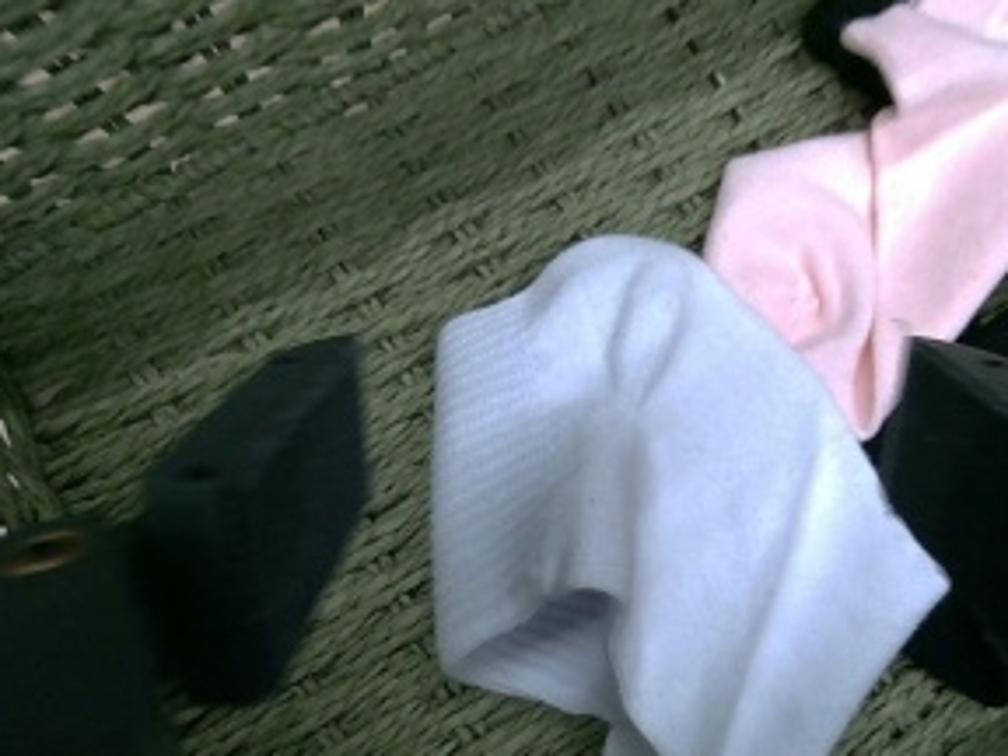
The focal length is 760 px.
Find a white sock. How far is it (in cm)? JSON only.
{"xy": [691, 586], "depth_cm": 13.4}
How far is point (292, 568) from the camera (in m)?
0.082
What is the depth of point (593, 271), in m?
0.163
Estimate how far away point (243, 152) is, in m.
0.184
